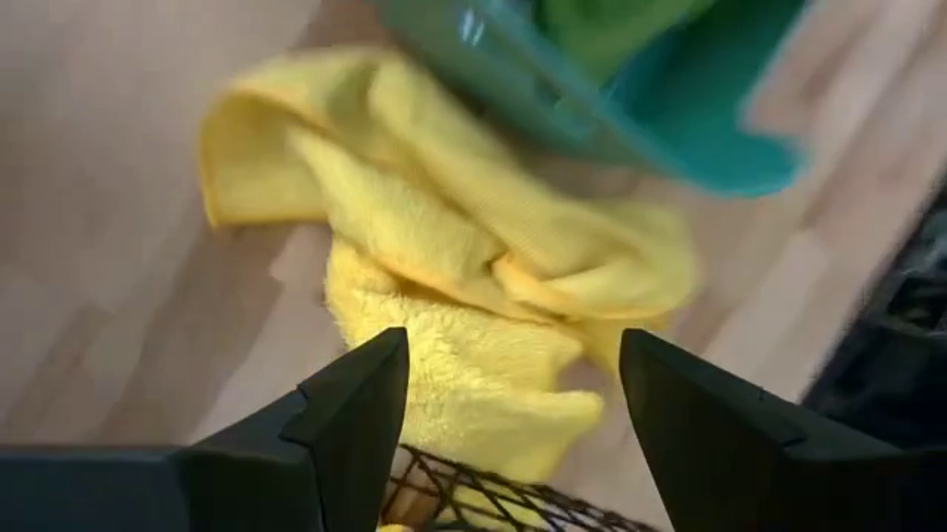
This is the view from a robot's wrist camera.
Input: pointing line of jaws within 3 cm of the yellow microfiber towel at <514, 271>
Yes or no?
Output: yes
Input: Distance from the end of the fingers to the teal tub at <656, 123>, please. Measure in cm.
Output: roughly 19.4 cm
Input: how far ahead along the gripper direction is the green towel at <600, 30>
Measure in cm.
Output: roughly 16.0 cm
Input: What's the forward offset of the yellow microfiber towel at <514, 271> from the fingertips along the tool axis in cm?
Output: roughly 10.0 cm
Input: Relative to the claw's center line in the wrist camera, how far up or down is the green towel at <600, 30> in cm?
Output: up: 8.6 cm
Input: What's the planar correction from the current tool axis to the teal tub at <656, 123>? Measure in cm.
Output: right: 8.5 cm, then up: 4.2 cm
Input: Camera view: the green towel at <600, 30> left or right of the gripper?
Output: right
